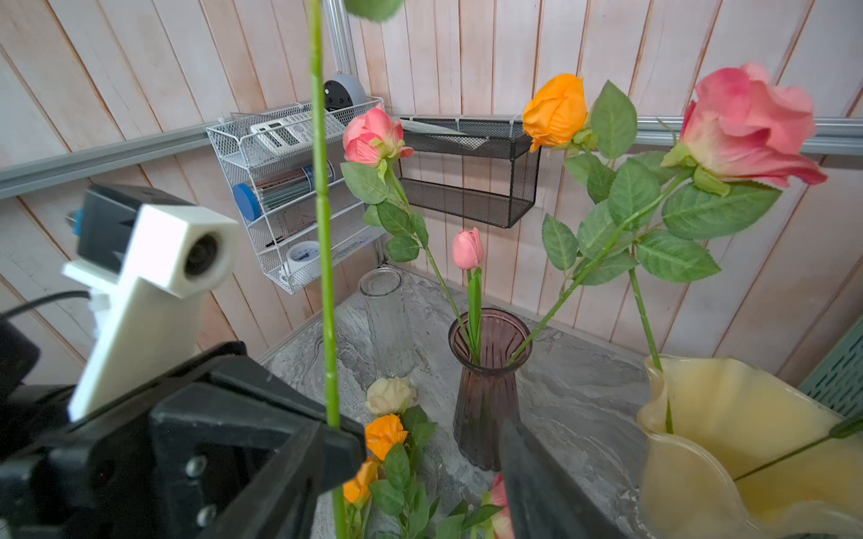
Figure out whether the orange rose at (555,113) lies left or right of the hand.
Right.

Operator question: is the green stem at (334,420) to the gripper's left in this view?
Yes

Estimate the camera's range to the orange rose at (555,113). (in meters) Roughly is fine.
I'd estimate 0.29 m.

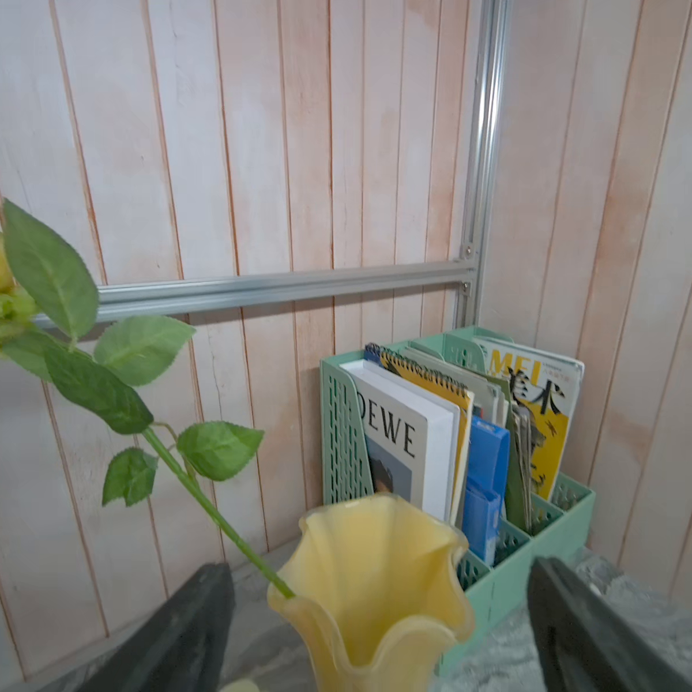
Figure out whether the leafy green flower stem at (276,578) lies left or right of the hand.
Left.

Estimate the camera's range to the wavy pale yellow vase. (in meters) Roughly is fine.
I'd estimate 0.23 m.

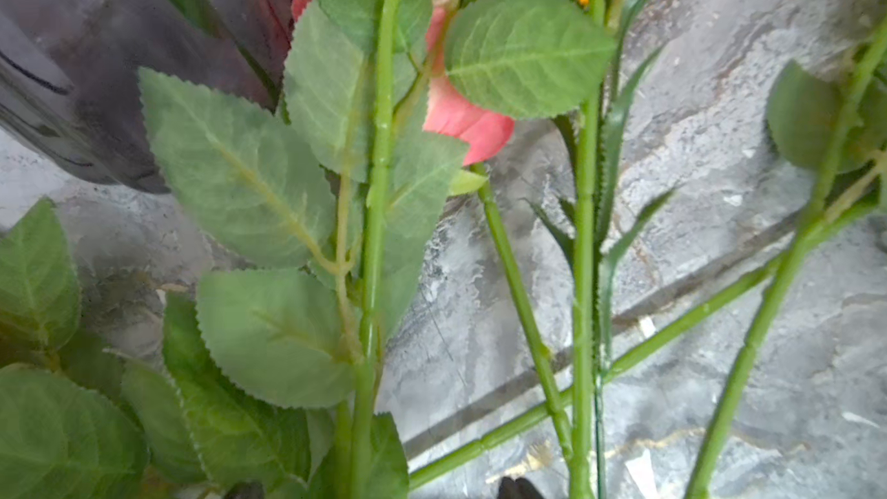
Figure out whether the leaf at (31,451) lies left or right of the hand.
Left.

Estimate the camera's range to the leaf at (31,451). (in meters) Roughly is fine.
I'd estimate 0.11 m.

